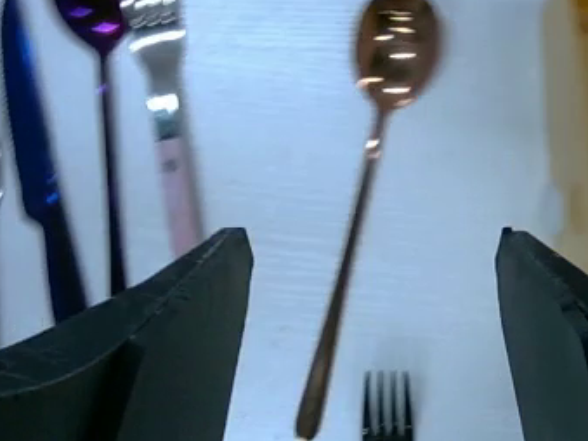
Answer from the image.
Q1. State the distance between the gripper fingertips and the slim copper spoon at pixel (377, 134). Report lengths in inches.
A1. 6.7 inches

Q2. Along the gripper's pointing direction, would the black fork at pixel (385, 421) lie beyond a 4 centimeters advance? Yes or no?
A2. no

